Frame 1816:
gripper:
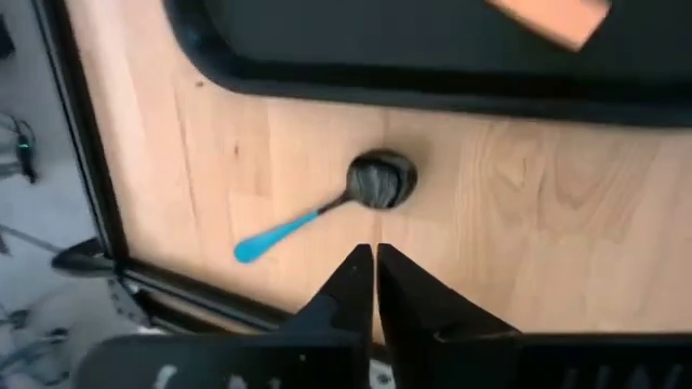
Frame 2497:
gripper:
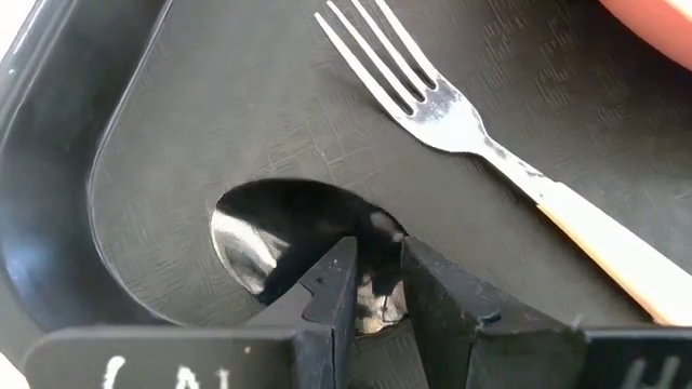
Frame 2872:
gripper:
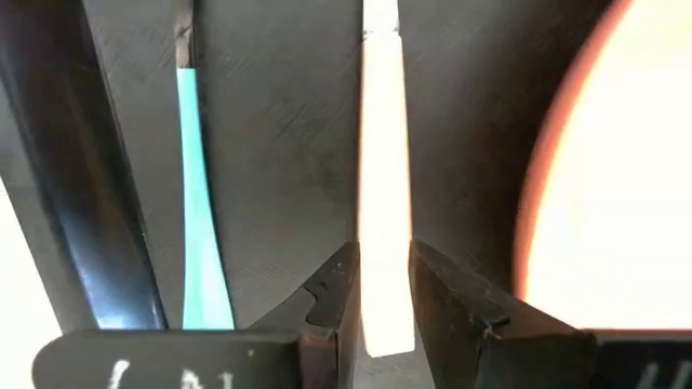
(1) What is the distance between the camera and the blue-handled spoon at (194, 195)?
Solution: That's 117 mm.
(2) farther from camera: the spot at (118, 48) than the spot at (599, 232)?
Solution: No.
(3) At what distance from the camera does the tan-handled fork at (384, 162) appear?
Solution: 113 mm.
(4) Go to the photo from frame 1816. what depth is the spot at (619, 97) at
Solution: About 164 mm.
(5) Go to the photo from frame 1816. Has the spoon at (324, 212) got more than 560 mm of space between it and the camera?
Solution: No.
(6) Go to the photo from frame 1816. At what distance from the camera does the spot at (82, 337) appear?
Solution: Looks like 2578 mm.
